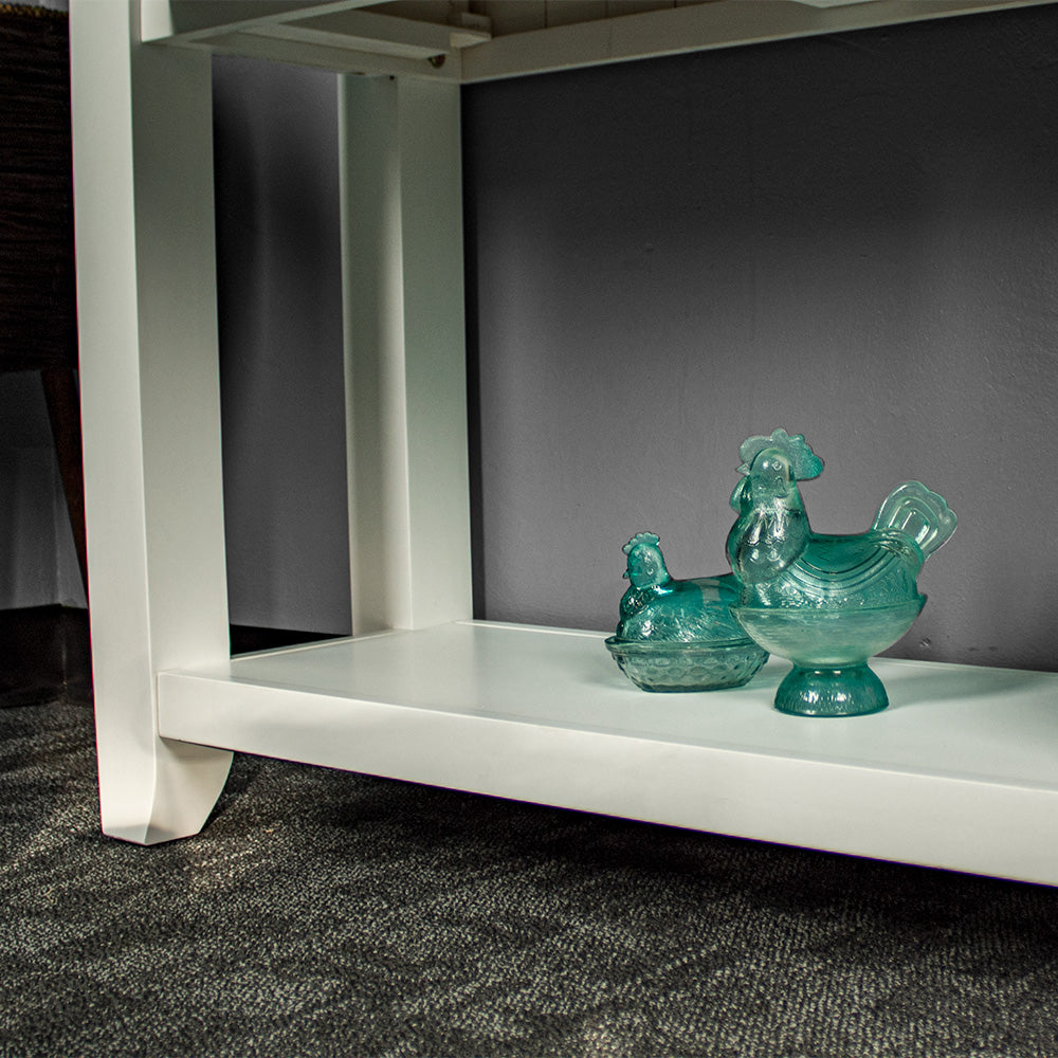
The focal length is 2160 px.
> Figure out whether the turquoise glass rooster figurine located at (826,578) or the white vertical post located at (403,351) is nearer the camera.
the turquoise glass rooster figurine
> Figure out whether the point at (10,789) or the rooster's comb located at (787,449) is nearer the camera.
the rooster's comb located at (787,449)
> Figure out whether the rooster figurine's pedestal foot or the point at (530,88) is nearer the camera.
the rooster figurine's pedestal foot
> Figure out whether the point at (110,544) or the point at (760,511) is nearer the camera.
the point at (760,511)
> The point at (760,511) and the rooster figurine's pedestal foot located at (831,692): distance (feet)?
around 0.5 feet
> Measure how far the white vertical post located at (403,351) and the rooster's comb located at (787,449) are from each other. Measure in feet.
around 1.7 feet
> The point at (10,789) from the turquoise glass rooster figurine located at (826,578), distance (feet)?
around 2.7 feet
